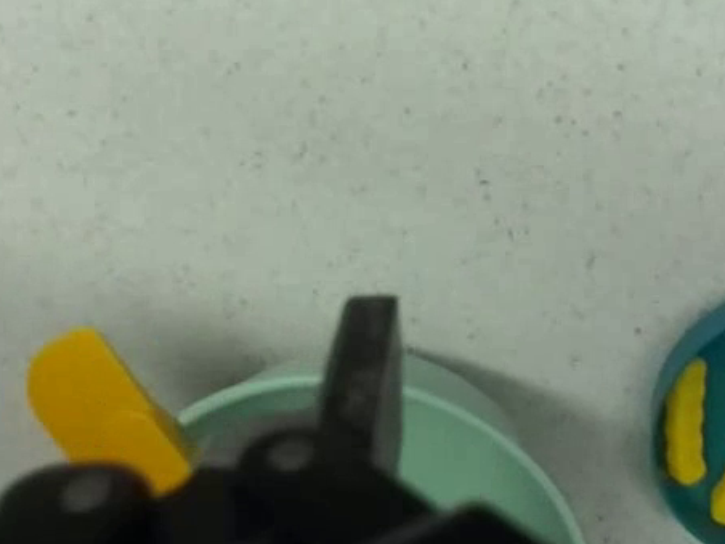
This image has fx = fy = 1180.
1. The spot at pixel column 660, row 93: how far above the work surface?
Its height is 0.0 centimeters.
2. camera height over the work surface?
It's 40.5 centimeters up.
